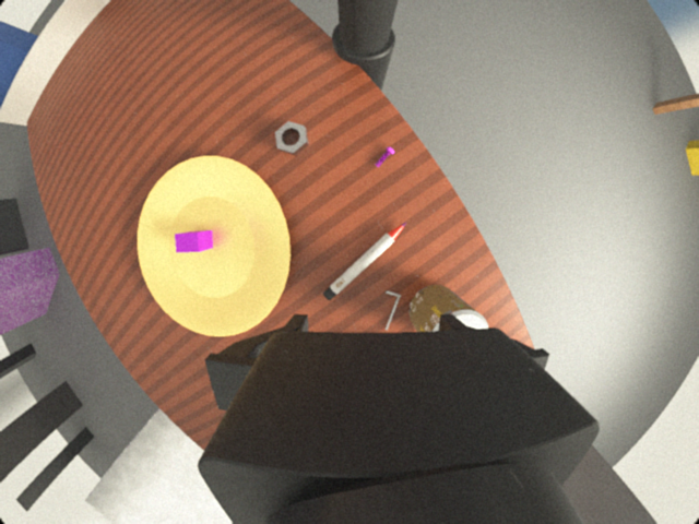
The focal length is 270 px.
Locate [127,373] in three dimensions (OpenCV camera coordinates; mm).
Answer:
(-1376, 693, 1163)

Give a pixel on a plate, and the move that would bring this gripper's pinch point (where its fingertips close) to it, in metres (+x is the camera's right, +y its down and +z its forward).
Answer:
[236,255], offset (-0.173, -0.042, 0.219)

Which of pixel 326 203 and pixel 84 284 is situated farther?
pixel 84 284

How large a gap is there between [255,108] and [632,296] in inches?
87.20

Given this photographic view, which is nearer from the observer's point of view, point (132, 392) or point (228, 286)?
point (228, 286)

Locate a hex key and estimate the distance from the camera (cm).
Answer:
[393, 308], 37.1 cm

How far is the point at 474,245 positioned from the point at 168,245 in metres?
0.461

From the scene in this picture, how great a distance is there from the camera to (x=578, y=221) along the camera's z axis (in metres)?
0.991

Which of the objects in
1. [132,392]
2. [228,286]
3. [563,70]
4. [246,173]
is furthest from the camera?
[132,392]

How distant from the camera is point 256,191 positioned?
0.327 m

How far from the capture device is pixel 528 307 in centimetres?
107.1

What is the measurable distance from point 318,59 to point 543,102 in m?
1.222

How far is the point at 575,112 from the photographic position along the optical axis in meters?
0.885

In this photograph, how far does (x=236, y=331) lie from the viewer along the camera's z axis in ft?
1.175

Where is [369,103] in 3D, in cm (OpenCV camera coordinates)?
(2.7, -21.6, 32.2)

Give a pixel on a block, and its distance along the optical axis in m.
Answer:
[193,241], 0.312 m

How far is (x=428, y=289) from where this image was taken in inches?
13.80

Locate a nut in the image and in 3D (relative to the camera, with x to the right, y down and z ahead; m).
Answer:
(289, 130), at (-0.078, -0.173, 0.319)

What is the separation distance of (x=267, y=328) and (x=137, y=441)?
1169mm

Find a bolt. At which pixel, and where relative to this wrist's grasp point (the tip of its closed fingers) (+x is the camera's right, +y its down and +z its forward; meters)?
(384,156), offset (0.033, -0.170, 0.192)

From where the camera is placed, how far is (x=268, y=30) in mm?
295

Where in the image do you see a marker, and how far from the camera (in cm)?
(362, 263), 34.8 cm

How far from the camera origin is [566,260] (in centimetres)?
102.9
